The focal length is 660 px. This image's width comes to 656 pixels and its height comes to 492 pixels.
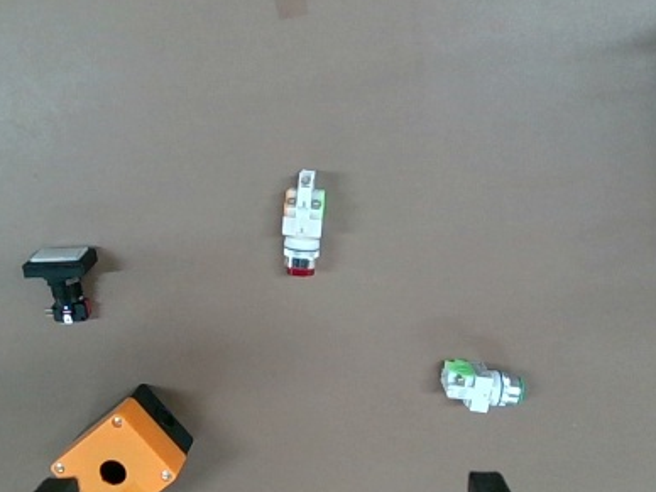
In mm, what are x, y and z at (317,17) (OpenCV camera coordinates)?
(-9, -177, 505)

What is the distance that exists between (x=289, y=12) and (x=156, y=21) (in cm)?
10.5

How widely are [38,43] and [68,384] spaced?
0.290m

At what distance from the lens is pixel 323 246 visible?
21.26 inches

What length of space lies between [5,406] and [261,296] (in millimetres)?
254

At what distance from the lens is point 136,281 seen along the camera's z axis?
21.74 inches

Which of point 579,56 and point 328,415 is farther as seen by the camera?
point 328,415

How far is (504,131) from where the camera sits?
1.694ft

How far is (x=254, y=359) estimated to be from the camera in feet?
1.843

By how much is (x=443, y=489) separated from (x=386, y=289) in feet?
0.619

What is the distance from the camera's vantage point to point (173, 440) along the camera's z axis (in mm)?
542

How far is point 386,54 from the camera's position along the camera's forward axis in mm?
509

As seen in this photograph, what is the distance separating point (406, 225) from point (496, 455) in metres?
0.217

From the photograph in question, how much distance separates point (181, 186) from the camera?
21.07 inches

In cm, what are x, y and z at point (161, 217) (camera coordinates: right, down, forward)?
(-13.8, -2.4, 54.1)

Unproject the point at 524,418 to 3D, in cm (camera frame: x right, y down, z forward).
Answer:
(16.8, 14.7, 56.2)

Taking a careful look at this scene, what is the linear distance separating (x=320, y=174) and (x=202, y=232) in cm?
10.9

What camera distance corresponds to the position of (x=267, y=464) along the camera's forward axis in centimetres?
58.0

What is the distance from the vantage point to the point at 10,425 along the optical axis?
1.909 feet

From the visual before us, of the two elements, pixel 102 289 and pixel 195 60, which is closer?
pixel 195 60

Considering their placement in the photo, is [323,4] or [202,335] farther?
[202,335]
